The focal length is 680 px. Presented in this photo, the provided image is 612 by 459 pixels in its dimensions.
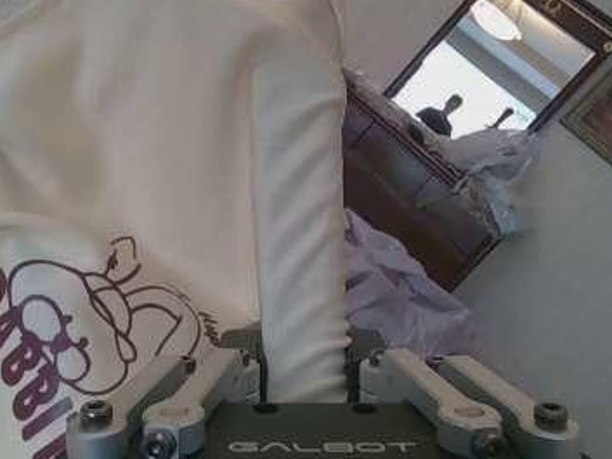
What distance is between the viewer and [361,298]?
40.20 inches

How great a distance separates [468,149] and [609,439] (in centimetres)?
149.8

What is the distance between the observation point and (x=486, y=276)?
11.223 feet

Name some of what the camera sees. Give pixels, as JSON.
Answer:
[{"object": "dark printed logo", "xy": [75, 349]}]

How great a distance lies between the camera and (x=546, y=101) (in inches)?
129.47

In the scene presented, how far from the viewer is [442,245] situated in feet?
9.844

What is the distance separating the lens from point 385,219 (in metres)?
3.066

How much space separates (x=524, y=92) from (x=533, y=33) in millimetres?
290

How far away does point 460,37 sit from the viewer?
339.6 centimetres

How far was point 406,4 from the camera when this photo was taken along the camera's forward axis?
11.562 ft

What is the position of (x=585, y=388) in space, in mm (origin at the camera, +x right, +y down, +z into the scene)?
(1300, 742, 3292)

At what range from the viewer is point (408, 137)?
3.050 m

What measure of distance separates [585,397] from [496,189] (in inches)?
44.56

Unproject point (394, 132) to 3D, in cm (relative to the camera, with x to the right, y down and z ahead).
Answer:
(39.4, -43.8, 306.0)

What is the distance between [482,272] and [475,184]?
64.7 centimetres
